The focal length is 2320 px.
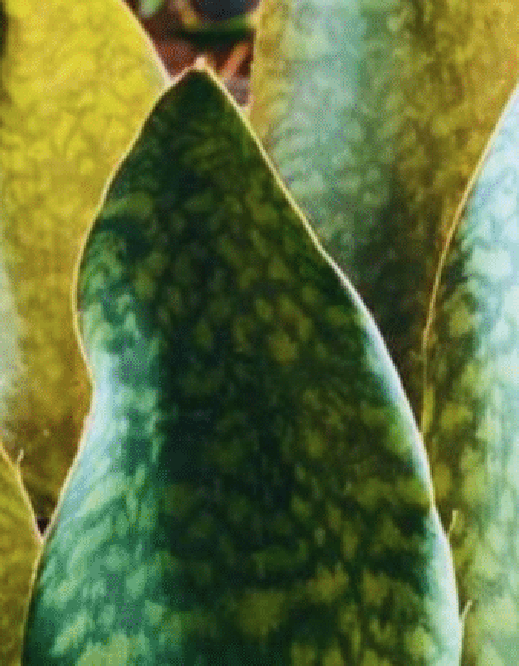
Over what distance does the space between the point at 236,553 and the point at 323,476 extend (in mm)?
25

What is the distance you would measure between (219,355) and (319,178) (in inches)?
5.1

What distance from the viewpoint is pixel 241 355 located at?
44cm

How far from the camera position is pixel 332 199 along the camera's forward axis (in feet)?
1.86

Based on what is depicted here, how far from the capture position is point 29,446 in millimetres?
609

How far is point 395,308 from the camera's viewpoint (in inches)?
22.4

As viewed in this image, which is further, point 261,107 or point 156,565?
point 261,107

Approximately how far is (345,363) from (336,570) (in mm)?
41

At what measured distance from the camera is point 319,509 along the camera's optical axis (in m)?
0.44

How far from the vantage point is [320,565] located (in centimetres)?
45

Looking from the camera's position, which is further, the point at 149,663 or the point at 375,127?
the point at 375,127

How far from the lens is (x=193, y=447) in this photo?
451 millimetres

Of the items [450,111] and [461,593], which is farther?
[450,111]

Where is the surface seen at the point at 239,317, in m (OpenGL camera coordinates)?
(0.00, 0.00, -0.44)

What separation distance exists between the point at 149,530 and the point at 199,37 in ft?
4.04

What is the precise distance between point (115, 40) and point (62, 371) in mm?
86

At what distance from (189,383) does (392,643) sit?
0.21ft

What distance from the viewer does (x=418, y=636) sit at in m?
0.44

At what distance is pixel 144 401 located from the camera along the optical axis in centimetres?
45

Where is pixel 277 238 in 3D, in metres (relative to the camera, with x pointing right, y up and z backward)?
(0.00, 0.02, -0.43)

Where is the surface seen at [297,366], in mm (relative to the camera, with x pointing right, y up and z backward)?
(7, -6, -439)
